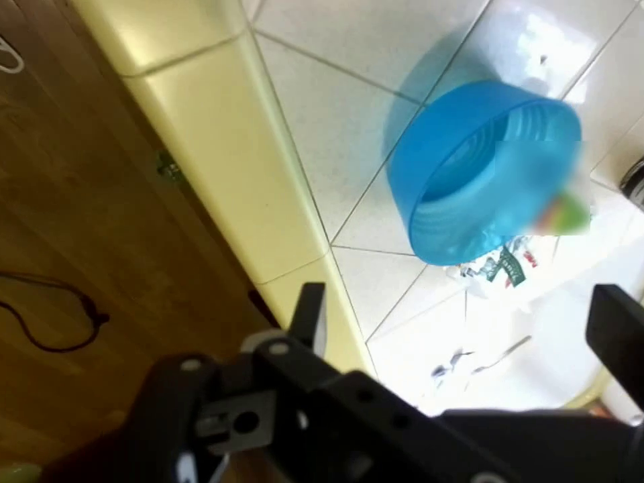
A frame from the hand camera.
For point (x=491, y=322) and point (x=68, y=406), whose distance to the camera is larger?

Point (x=68, y=406) lies farther out.

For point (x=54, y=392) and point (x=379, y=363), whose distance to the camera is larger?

Point (x=54, y=392) lies farther out.

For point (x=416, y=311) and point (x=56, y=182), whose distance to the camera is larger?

Point (x=56, y=182) lies farther out.

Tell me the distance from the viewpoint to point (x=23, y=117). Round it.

1.09 meters.

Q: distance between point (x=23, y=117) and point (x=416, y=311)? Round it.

1.01 meters or so.

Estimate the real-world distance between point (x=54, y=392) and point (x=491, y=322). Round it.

Close to 1.66 meters.

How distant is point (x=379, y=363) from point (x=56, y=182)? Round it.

Best guess: 1.03 meters.

